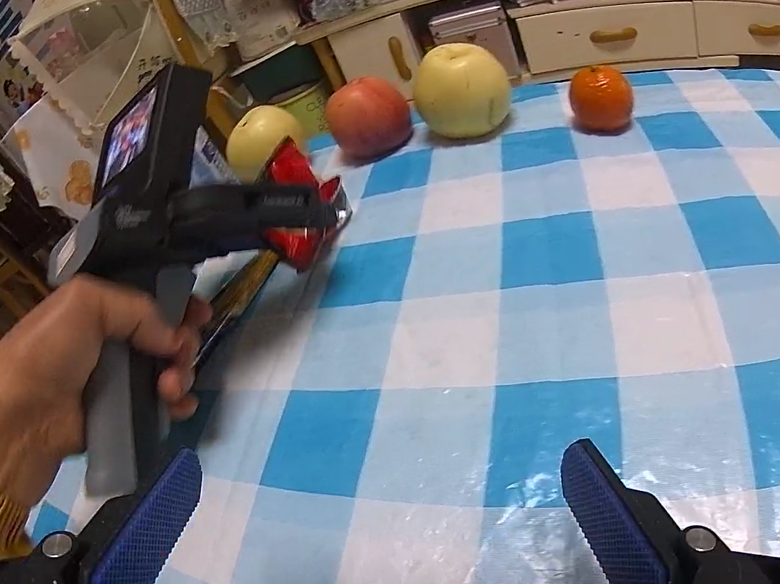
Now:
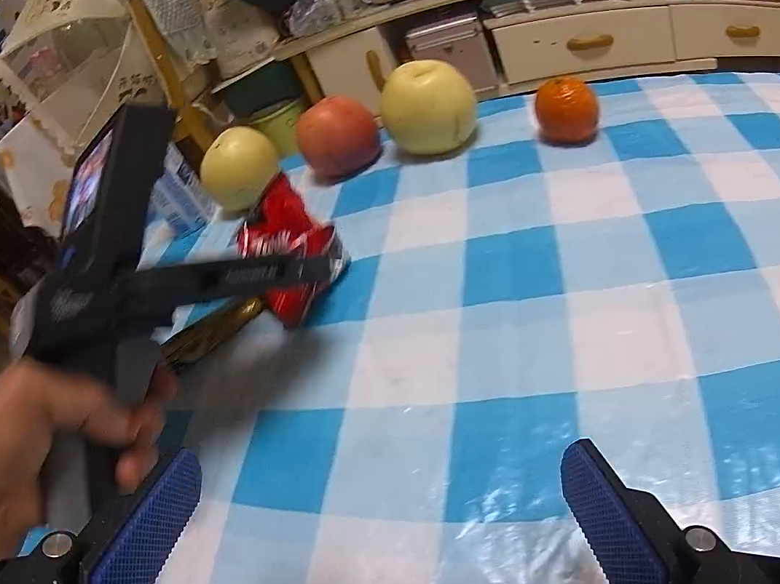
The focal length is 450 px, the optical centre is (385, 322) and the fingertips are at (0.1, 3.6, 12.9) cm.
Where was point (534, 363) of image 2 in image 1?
[575, 347]
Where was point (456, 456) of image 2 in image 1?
[497, 439]
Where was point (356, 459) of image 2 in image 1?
[392, 441]
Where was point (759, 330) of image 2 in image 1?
out of view
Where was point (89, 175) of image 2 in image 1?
[132, 128]
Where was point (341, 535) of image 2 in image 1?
[377, 520]
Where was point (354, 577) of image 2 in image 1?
[389, 563]
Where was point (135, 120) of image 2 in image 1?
[180, 75]
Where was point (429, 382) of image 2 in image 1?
[468, 363]
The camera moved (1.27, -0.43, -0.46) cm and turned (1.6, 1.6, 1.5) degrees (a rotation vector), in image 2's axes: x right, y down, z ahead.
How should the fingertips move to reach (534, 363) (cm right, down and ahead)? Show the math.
In image 1: (575, 347)
Lens distortion: too large to triangulate
Depth by eye ≈ 19.9 cm
Right of the camera ≈ 6.9 cm
Down from the camera ≈ 1.9 cm
Offset = (right, down, depth) − fingertips = (6.9, 1.9, 19.9) − (0.1, 3.6, 12.9) = (6.8, -1.7, 7.0) cm
Between the fingers? no
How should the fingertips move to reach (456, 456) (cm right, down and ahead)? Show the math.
In image 1: (497, 439)
Lens distortion: too large to triangulate
Depth by eye ≈ 18.5 cm
Right of the camera ≈ 3.1 cm
Down from the camera ≈ 5.7 cm
Offset = (right, down, depth) − fingertips = (3.1, 5.7, 18.5) − (0.1, 3.6, 12.9) = (3.0, 2.1, 5.6) cm
Between the fingers? no
